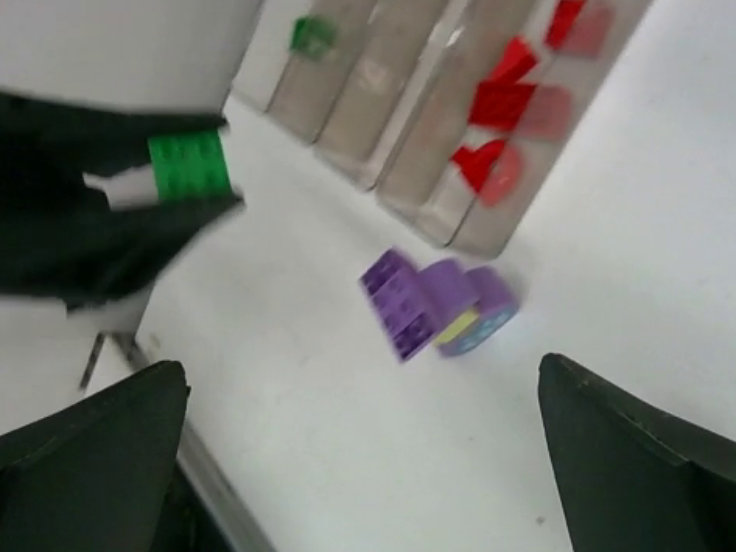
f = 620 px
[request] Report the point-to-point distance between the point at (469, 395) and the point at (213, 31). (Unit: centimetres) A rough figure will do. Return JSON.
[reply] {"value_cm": 56}
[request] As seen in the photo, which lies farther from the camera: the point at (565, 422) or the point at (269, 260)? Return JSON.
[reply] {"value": "point at (269, 260)"}
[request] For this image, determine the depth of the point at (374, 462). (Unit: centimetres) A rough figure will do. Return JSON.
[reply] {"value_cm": 48}
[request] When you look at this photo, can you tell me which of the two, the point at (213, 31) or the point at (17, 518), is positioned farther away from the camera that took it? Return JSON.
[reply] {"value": "point at (213, 31)"}
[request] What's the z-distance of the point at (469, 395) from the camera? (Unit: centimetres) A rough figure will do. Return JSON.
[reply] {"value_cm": 43}
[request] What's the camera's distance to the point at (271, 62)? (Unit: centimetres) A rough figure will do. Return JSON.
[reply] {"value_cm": 64}
